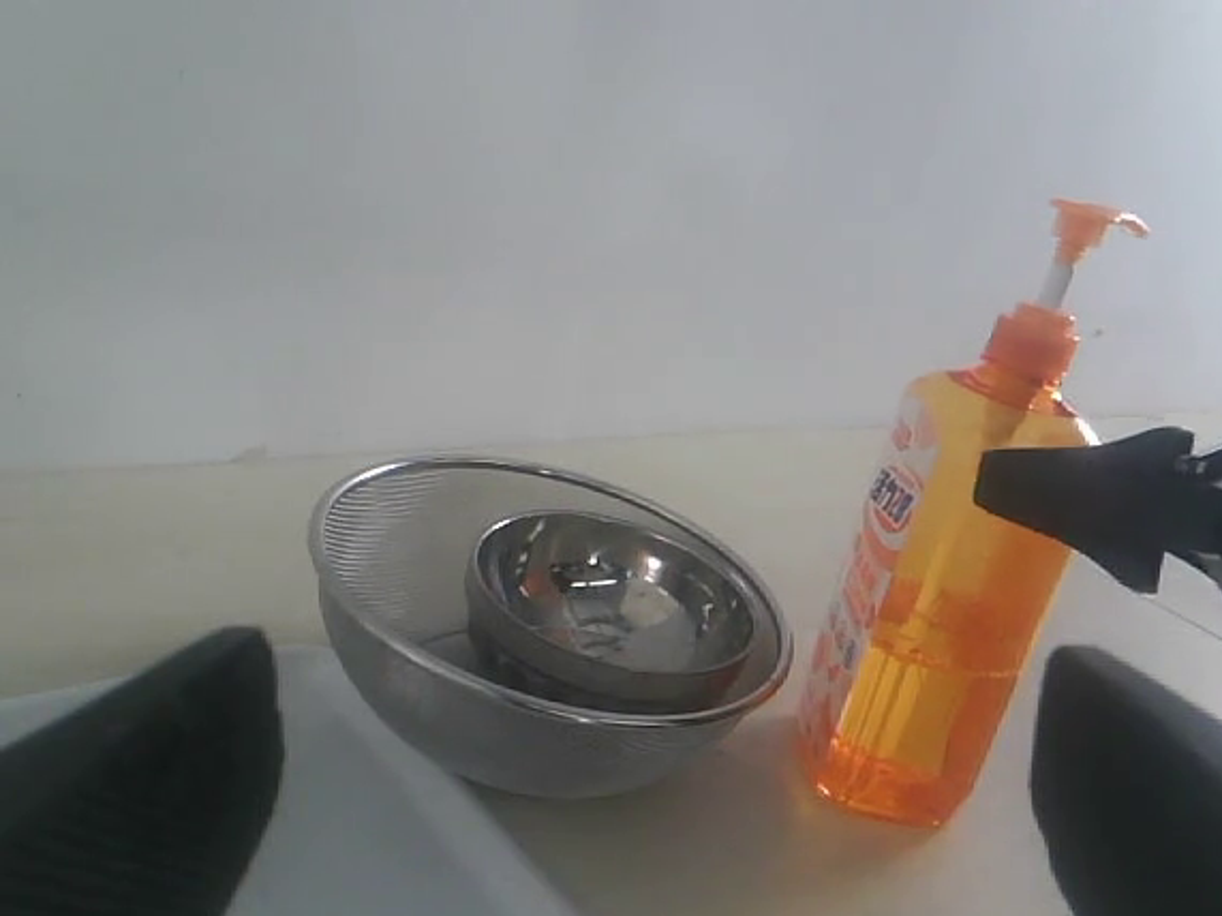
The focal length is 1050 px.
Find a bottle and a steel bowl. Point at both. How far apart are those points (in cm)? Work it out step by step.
Bottle: at (944, 593), depth ≈ 44.7 cm
Steel bowl: at (396, 529), depth ≈ 45.0 cm
Gap across the image ≈ 23.5 cm
Depth gap = 45.0 - 44.7 = 0.3 cm
Straight-line distance = √(gap across the image² + depth gap²) = √(23.5² + 0.3²) = 23.5 cm
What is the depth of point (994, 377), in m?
0.441
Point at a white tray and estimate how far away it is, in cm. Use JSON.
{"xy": [388, 910], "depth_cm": 36.7}
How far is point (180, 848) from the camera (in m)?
0.098
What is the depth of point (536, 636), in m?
0.416
